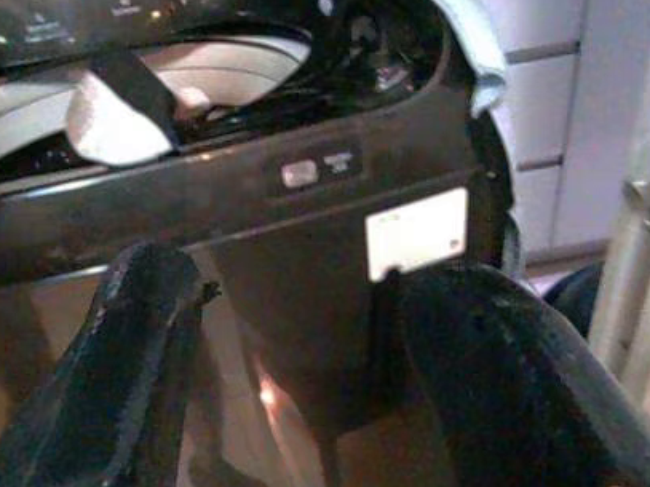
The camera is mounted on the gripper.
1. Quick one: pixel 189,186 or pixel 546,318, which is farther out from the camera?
pixel 189,186
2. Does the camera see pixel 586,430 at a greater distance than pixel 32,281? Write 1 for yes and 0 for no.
0
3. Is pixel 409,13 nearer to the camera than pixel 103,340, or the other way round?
Pixel 103,340, I think.
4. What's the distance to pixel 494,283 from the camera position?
8.8 cm or so.
